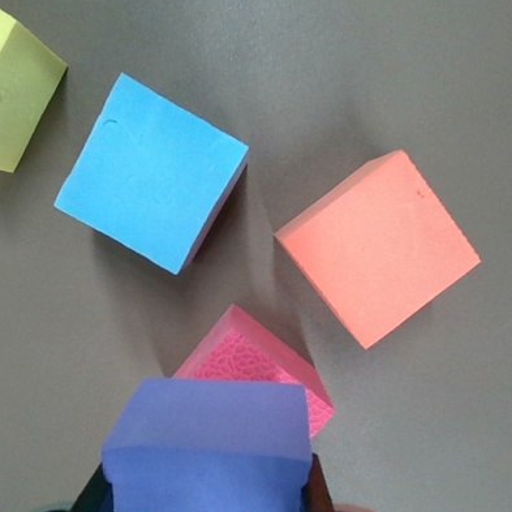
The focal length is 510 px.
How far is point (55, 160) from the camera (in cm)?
26.3
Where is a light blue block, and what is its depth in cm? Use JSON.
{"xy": [153, 177], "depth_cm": 20.7}
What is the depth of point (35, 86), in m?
0.237
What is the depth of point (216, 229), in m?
0.269
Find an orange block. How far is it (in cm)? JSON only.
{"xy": [378, 245], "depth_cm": 21.1}
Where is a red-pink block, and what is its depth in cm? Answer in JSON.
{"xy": [240, 349], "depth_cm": 21.7}
